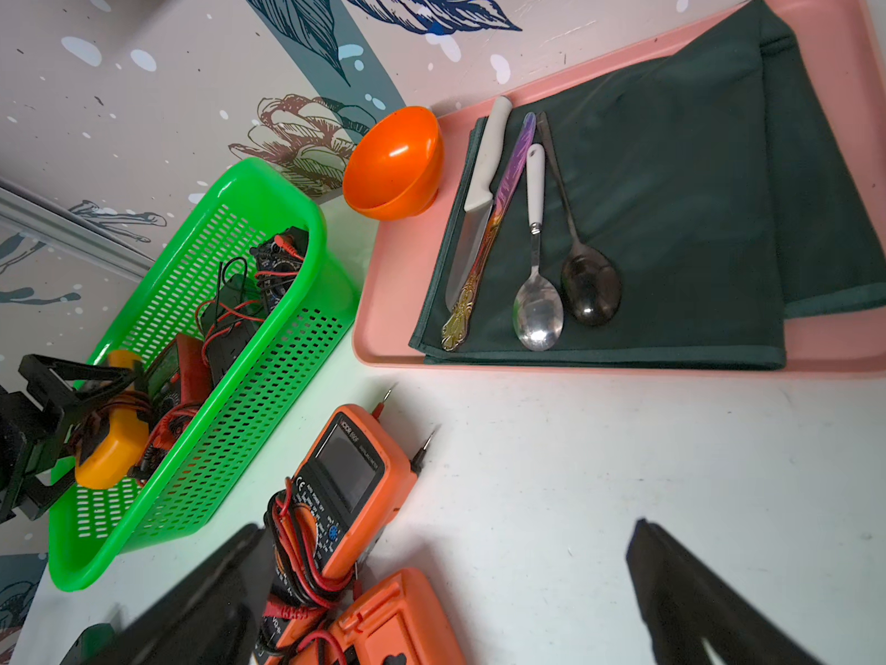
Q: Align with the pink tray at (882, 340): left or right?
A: Right.
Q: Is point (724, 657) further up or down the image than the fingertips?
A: Down.
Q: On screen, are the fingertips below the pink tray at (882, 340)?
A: Yes.
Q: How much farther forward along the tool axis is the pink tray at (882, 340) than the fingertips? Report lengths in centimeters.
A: Around 10.5 centimeters.
